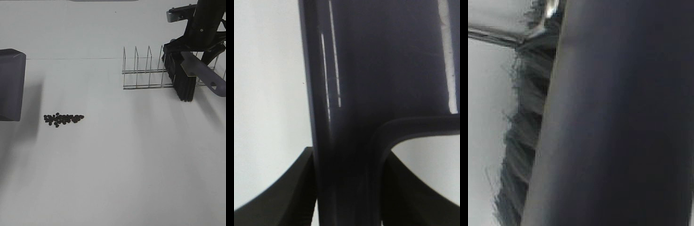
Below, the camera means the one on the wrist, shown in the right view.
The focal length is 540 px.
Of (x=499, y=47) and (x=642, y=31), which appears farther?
(x=499, y=47)

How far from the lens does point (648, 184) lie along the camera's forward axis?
9.2 cm

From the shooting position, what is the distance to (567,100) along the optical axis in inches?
3.97

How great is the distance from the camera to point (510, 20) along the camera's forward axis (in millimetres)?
204

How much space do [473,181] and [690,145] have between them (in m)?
0.135

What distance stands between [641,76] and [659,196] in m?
0.020

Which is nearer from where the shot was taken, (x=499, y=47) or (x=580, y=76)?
(x=580, y=76)

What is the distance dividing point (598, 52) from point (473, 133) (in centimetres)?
12.4

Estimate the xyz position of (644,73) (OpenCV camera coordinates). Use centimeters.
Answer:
(1.1, -0.7, 9.2)

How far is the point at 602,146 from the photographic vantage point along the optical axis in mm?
94

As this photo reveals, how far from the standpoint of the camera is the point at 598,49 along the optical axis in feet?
0.315

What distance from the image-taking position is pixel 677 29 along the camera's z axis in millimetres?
92

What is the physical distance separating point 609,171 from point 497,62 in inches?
4.83

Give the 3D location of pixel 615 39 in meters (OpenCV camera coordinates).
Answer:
(0.006, -0.013, 0.094)

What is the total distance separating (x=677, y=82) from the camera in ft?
0.302

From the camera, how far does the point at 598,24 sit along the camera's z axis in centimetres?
9.7

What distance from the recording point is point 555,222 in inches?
3.87

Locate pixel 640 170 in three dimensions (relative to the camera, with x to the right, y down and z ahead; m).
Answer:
(0.010, 0.009, 0.092)
